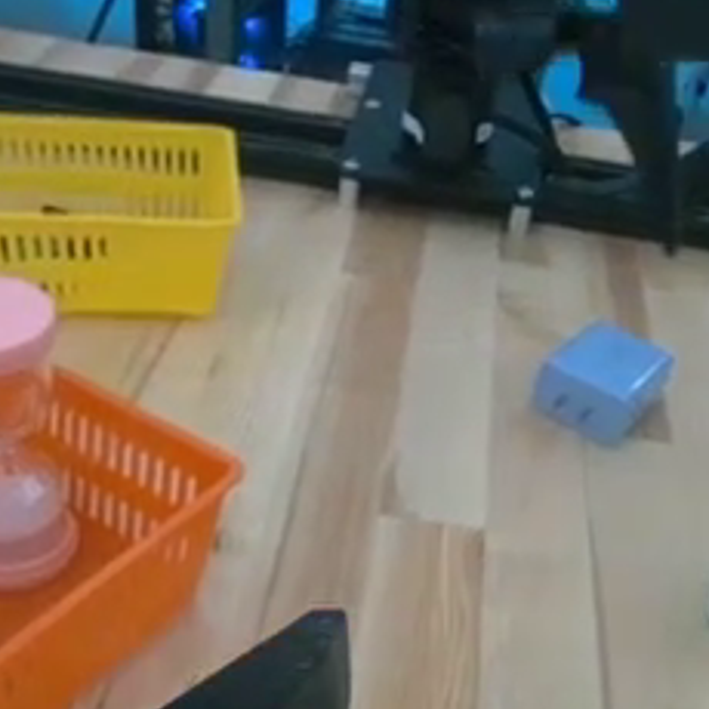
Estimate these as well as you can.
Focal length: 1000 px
| object width the blue block | 5.1 cm |
| the blue block z-depth | 46.0 cm |
